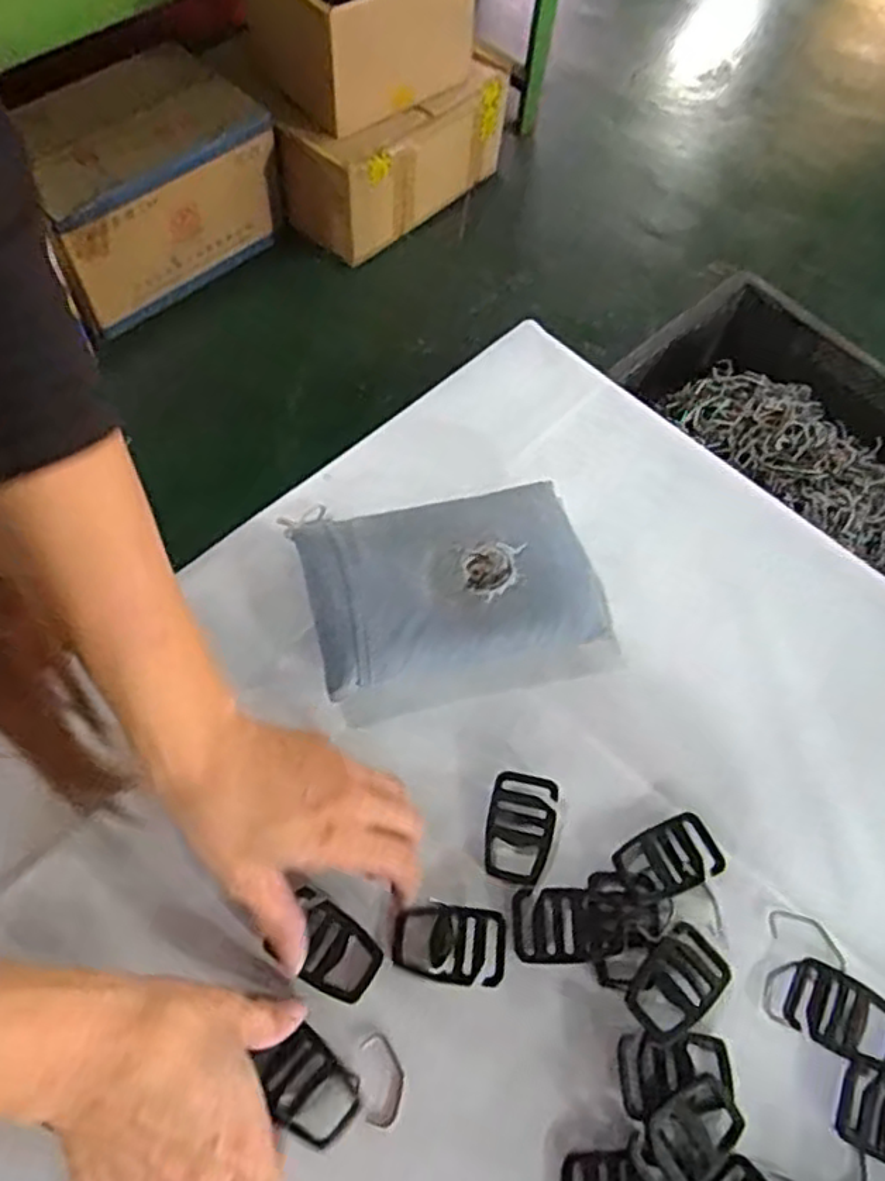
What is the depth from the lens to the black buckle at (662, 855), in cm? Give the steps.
Edges: (618, 873), (702, 822)
True size across the view: about 5.1 cm
Size in the image = sqrt((702 - 618)^2 + (873 - 822)^2) = 98 px
Focal length: about 820 px
Depth = focal length * true size / size in the image = 820 * 5.1 / 98 = 42.7 cm
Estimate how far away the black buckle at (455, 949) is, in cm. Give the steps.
Edges: (390, 944), (506, 944)
True size across the view: about 5.7 cm
Size in the image = 506 - 390 = 116 px
Depth = focal length * true size / size in the image = 820 * 5.7 / 116 = 40.3 cm
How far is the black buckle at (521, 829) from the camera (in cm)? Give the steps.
Edges: (531, 775), (509, 885)
True size across the view: about 5.9 cm
Size in the image = sqrt((531 - 509)^2 + (885 - 775)^2) = 112 px
Depth = focal length * true size / size in the image = 820 * 5.9 / 112 = 43.2 cm
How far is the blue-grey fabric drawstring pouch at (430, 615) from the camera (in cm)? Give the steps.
Edges: (314, 629), (592, 565)
True size across the view: about 16.8 cm
Size in the image = sqrt((592 - 314)^2 + (629 - 565)^2) = 285 px
Depth = focal length * true size / size in the image = 820 * 16.8 / 285 = 48.3 cm
